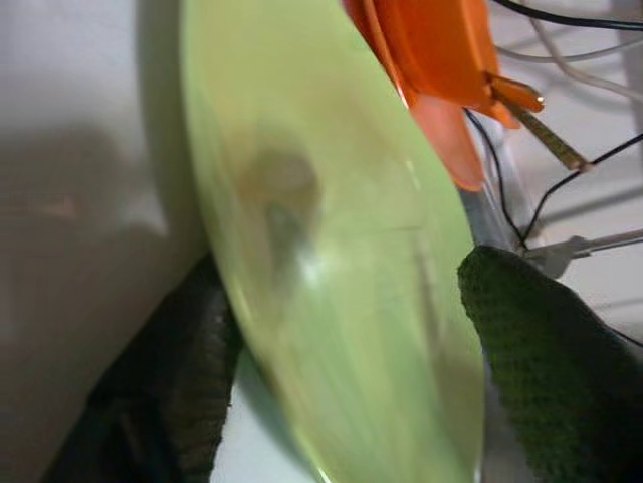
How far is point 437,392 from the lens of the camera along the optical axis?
0.180 metres

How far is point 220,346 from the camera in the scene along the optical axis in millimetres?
70

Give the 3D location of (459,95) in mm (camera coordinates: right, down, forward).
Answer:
(90, -97, 267)

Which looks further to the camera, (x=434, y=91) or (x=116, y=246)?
(x=434, y=91)

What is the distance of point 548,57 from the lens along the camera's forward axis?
0.454 meters

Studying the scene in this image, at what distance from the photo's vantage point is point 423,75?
0.270 metres

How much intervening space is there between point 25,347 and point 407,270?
0.528 ft

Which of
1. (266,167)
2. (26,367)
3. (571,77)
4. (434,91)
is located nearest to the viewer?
(26,367)

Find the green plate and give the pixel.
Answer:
(332, 273)

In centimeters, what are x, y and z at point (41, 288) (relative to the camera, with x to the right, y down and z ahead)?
(-4.7, 0.8, 6.7)

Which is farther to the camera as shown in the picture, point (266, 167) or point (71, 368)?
point (266, 167)

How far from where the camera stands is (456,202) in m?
0.245

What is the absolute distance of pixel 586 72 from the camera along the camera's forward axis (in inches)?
17.83

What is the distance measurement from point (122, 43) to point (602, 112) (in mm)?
548

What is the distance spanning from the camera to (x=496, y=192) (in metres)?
0.508

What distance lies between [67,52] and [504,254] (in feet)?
0.325

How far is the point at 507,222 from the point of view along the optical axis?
0.531 metres

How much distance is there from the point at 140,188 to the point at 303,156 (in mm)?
69
